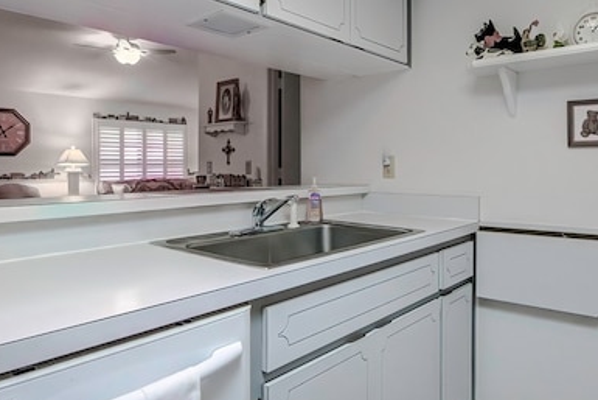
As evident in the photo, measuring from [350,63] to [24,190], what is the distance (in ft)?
16.3

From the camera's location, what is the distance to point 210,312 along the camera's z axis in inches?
38.8

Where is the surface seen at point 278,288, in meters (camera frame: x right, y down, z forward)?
(-0.04, 0.21, 1.10)

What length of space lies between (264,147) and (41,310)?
233 centimetres

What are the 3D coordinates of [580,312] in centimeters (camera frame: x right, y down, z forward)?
(110, 43, 170)

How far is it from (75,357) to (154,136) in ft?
23.7

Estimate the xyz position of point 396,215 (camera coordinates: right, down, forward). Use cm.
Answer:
(50, 7, 223)

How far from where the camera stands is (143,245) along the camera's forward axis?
1492 millimetres

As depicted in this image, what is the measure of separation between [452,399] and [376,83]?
60.3 inches

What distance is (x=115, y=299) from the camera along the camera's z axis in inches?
36.0

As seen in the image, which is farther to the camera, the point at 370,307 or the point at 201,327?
the point at 370,307

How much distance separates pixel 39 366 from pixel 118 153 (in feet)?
22.6

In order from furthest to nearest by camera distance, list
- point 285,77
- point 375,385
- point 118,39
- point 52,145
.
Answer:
point 52,145
point 118,39
point 285,77
point 375,385

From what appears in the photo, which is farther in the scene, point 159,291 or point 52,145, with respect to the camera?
point 52,145

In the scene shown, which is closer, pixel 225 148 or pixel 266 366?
pixel 266 366

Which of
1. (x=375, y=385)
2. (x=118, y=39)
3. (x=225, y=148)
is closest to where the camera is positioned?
(x=375, y=385)

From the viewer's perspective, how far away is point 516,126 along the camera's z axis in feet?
6.15

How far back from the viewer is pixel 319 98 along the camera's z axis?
103 inches

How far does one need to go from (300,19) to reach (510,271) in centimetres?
135

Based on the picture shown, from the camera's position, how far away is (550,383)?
1.87 m

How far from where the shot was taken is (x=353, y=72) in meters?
2.29

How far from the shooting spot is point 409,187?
2240 mm

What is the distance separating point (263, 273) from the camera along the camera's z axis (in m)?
1.09
